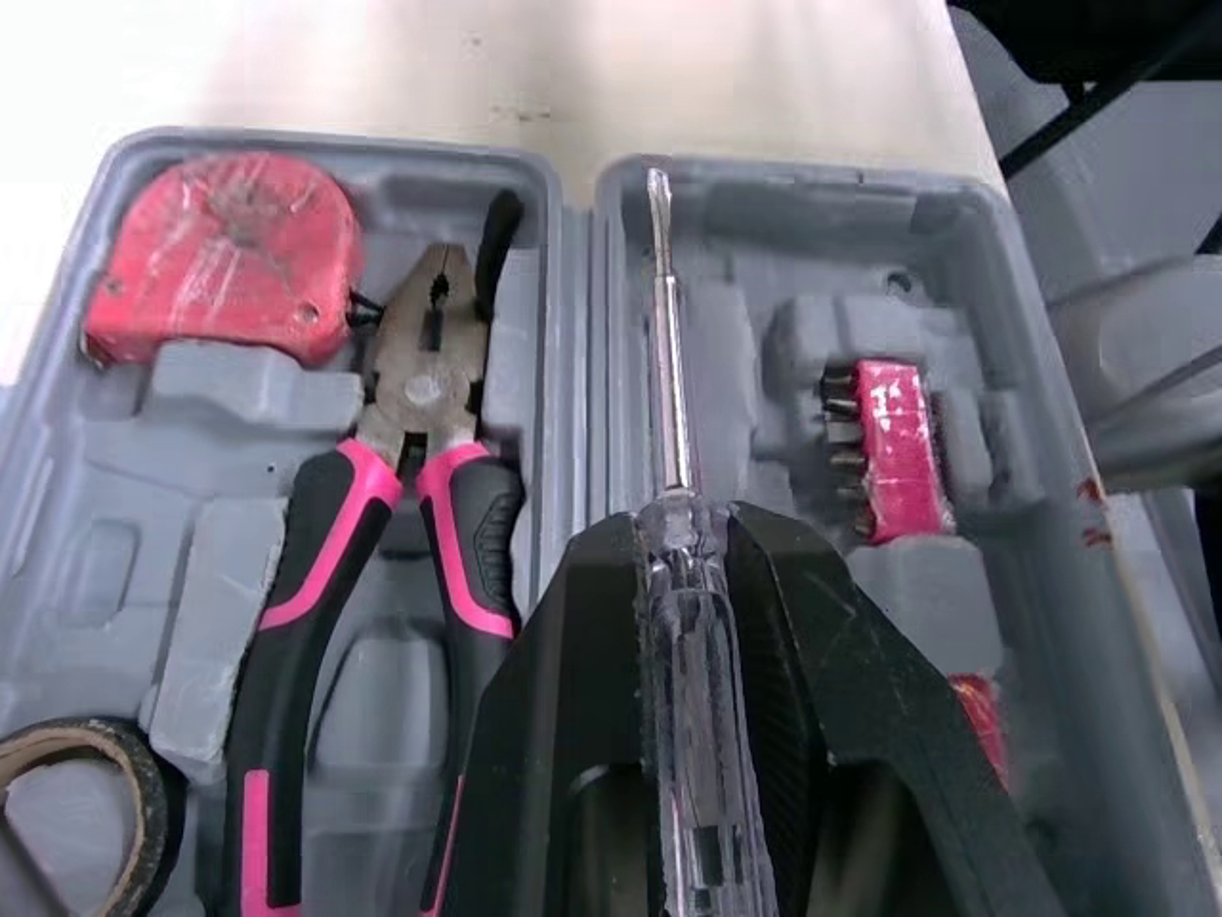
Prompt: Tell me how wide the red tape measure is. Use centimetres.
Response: Best guess: 6.0 cm.

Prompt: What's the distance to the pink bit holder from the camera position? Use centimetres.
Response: Close to 17.4 cm.

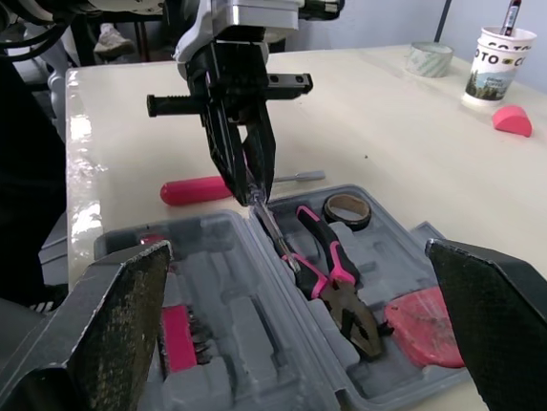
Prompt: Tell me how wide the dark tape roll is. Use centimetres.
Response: Best guess: 4.2 cm.

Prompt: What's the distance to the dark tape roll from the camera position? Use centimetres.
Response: Close to 34.3 cm.

